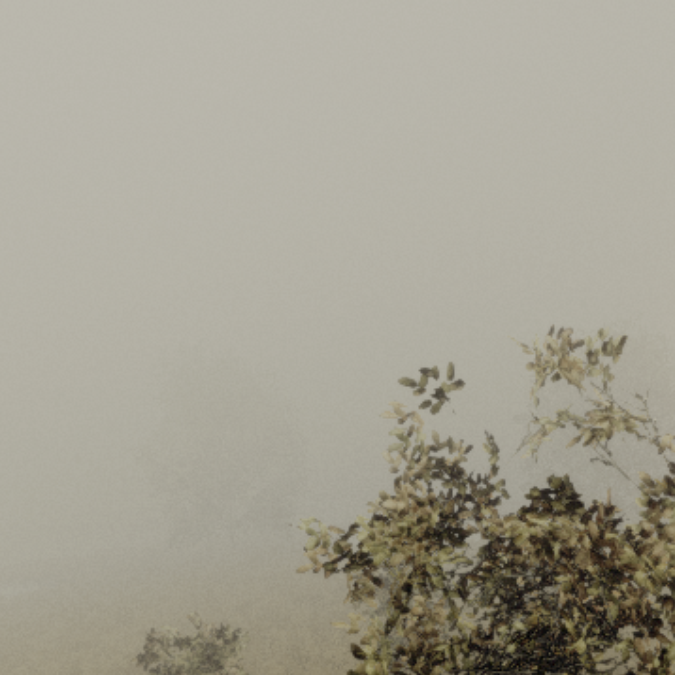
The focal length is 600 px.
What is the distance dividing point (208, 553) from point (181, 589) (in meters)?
18.8

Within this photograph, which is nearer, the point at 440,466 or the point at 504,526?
the point at 504,526

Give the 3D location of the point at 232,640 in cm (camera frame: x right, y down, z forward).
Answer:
(-233, 680, 1256)

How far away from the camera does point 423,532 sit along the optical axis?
4.74 m

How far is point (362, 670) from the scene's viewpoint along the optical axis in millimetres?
4121

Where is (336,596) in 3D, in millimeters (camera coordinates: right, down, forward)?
(-68, 12211, 26615)

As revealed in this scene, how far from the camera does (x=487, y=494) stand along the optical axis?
6117 millimetres

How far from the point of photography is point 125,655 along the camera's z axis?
20634 millimetres

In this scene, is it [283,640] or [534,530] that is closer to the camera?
[534,530]

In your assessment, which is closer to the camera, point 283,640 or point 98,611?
point 283,640

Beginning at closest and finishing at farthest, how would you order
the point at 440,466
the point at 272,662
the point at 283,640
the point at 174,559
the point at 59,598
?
the point at 440,466, the point at 272,662, the point at 283,640, the point at 59,598, the point at 174,559

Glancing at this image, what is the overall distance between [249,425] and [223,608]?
26.8 meters

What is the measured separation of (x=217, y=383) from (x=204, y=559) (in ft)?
47.7

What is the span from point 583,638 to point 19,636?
28317 millimetres

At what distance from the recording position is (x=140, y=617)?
25945 millimetres

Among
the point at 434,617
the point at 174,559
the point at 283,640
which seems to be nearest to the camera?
the point at 434,617

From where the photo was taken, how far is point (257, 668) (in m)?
18.1
